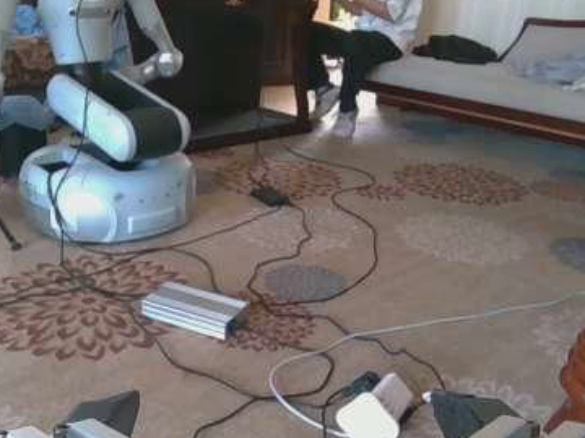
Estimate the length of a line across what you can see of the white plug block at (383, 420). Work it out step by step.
Actual span ≈ 10.5 cm
Edge pixels: (364, 393), (396, 437)
Span in pixels = sqrt((396 - 364)^2 + (437 - 393)^2) = 54 px
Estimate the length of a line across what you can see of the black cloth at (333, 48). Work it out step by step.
Actual span ≈ 40.0 cm
Edge pixels: (311, 29), (365, 76)
Span in pixels = sqrt((365 - 311)^2 + (76 - 29)^2) = 72 px
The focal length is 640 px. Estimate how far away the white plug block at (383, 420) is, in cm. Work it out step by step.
Depth = focal length * actual span / span in pixels = 640 * 10.5 / 54 = 124.4 cm
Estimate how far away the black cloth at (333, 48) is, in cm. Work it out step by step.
Depth = focal length * actual span / span in pixels = 640 * 40.0 / 72 = 355.6 cm
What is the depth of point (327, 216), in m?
2.397
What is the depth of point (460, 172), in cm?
297.9
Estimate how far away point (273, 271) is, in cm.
195.7
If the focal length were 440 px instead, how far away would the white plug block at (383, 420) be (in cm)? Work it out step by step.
Depth = focal length * actual span / span in pixels = 440 * 10.5 / 54 = 85.6 cm
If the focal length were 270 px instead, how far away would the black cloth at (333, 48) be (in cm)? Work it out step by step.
Depth = focal length * actual span / span in pixels = 270 * 40.0 / 72 = 150.0 cm
